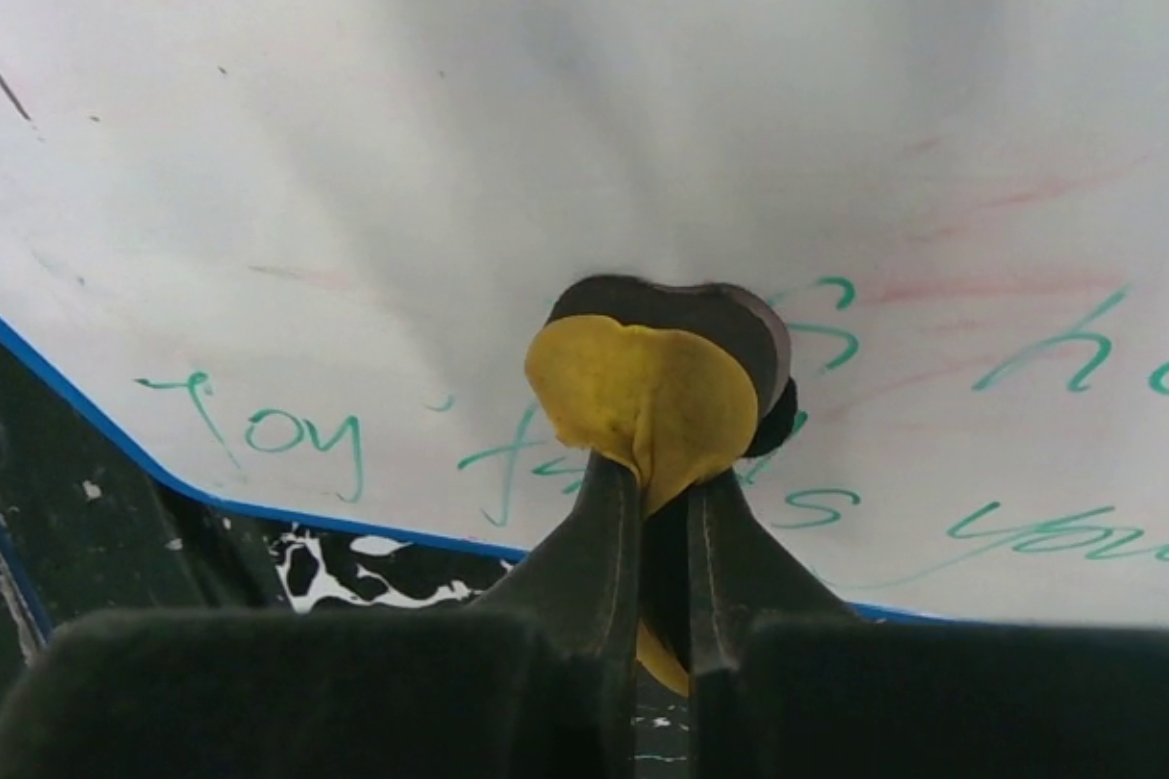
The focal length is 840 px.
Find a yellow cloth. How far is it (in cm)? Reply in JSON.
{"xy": [646, 397], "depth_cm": 11.3}
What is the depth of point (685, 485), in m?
0.117
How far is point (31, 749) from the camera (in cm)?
3.1
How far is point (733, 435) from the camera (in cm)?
11.3
